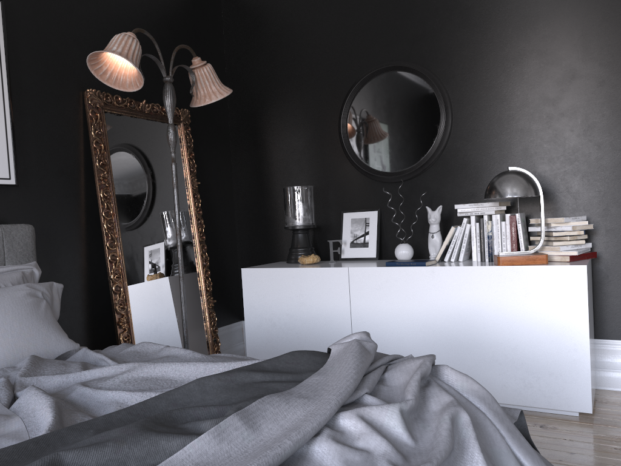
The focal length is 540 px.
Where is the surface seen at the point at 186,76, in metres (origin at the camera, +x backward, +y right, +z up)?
(-4.49, -1.03, 1.40)

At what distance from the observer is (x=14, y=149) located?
3130 millimetres

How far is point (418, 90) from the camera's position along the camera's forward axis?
159 inches

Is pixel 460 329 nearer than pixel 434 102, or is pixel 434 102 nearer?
pixel 460 329

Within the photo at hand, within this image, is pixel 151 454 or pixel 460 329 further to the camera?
pixel 460 329

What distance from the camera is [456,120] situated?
3.93 meters

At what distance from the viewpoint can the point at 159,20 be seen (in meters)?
4.24

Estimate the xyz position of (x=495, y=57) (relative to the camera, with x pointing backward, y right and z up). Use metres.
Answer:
(-3.77, 1.30, 1.30)

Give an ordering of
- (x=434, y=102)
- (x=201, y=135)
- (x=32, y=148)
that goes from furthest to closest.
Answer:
(x=201, y=135), (x=434, y=102), (x=32, y=148)

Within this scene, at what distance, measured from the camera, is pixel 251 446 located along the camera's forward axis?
1286 millimetres

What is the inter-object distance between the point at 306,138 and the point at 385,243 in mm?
1134

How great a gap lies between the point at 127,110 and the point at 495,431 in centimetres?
330

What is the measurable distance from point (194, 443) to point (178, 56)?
151 inches

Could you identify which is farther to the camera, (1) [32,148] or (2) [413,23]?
(2) [413,23]

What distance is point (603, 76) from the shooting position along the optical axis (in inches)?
136

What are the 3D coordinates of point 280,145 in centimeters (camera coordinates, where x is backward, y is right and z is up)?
(-470, -26, 86)

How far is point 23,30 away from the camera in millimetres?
3258

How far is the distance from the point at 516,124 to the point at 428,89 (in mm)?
687

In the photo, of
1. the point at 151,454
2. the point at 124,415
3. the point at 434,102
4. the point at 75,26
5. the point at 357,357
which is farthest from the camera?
the point at 434,102

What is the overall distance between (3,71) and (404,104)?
2.68 metres

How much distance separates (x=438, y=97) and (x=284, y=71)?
141cm

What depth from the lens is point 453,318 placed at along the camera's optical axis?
11.1 feet

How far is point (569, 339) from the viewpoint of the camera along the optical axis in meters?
3.06
